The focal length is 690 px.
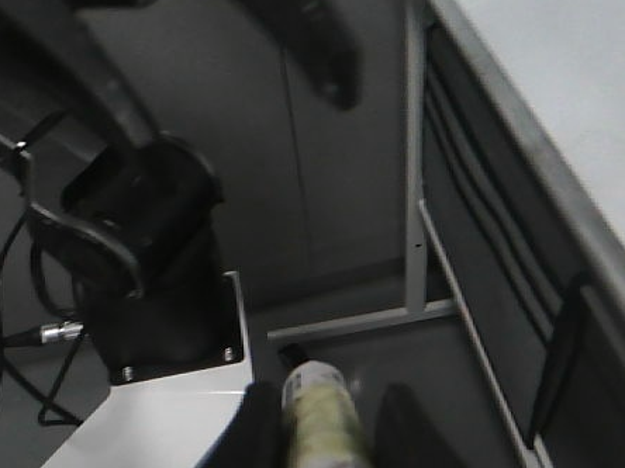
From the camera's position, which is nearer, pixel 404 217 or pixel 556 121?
pixel 556 121

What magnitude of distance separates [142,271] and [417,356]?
101.9 cm

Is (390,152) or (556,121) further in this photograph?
(390,152)

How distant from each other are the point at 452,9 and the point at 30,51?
47.3 centimetres

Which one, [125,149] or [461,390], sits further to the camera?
[461,390]

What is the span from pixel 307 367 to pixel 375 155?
102.4 cm

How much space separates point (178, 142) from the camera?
1.347 ft

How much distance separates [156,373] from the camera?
471 mm

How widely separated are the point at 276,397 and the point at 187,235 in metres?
0.304

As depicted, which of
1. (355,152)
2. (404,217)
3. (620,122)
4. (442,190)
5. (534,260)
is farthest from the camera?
(404,217)

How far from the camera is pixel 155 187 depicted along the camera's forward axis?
0.390 metres

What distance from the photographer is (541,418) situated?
0.686 m

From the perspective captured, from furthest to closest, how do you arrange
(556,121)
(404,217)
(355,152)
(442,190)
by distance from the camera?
(404,217) → (355,152) → (442,190) → (556,121)

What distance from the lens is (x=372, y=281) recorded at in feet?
4.529

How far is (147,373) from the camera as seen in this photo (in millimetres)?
472

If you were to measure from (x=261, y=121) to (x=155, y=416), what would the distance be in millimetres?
650

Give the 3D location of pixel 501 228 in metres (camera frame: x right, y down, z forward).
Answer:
(0.184, -0.005, 0.662)

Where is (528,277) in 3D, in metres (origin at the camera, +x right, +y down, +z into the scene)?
(0.195, 0.039, 0.614)

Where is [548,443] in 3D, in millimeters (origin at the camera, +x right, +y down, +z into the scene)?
(243, 216, 699)

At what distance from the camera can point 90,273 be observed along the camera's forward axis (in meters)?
0.392

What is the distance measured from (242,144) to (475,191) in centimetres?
45.3

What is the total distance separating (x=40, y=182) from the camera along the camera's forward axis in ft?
1.210

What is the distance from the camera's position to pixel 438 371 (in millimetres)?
1297
